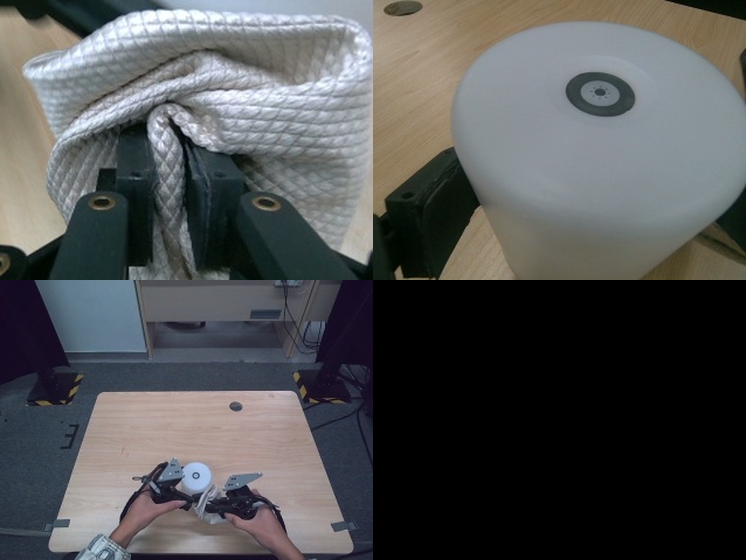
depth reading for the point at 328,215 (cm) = 9.4
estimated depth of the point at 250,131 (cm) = 7.9
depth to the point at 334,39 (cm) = 7.8
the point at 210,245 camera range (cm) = 7.4
